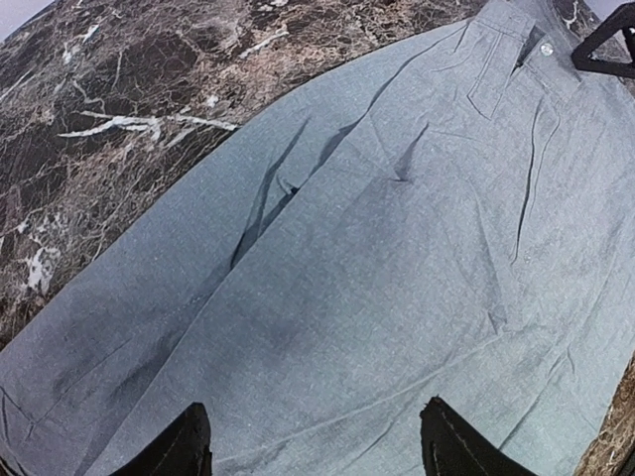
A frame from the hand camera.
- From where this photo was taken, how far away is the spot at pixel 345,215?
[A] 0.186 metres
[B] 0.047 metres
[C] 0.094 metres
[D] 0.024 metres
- A
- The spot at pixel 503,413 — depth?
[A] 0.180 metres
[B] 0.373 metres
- A
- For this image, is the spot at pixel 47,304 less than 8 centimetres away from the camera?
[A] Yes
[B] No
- B
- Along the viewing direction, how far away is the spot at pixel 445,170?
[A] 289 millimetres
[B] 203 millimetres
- B
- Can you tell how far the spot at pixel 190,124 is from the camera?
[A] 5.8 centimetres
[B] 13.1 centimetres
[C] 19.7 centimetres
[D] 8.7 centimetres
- C
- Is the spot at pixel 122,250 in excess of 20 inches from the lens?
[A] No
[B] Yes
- A
